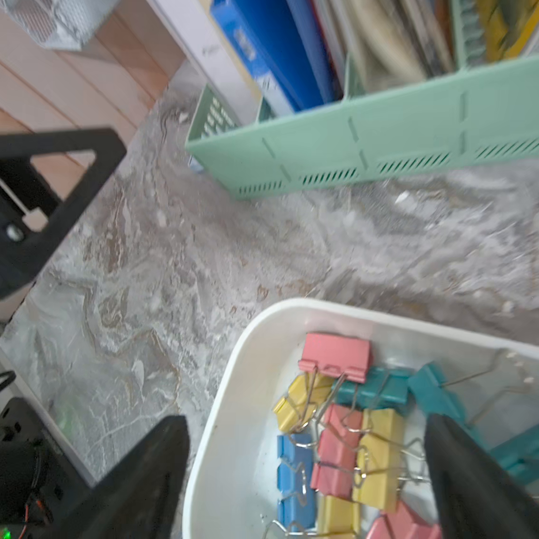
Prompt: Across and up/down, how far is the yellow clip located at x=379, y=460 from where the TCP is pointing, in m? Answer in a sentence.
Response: In the plane at right angles to the fingers, the tool must move to align with the yellow clip located at x=379, y=460 by 0.04 m to the right and 0.11 m down.

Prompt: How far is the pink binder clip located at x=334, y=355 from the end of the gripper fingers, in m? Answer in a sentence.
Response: Measured at the fingertips, my distance to the pink binder clip located at x=334, y=355 is 0.14 m.

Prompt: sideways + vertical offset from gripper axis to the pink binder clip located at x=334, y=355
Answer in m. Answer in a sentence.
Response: The sideways and vertical offset from the gripper's axis to the pink binder clip located at x=334, y=355 is 0.02 m to the right and 0.08 m down.

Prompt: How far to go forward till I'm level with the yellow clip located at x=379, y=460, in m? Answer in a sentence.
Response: Moving straight along its axis, the tool tip reaches the level of the yellow clip located at x=379, y=460 after 0.06 m.

